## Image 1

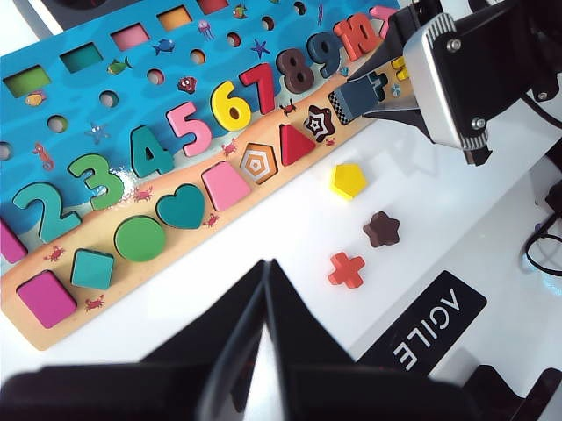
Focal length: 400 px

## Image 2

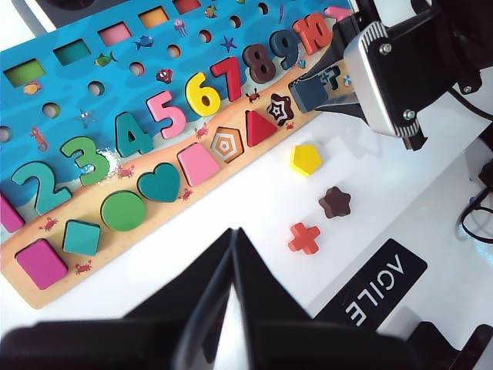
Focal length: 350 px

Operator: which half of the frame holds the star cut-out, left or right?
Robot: right
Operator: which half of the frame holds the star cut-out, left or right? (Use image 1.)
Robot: right
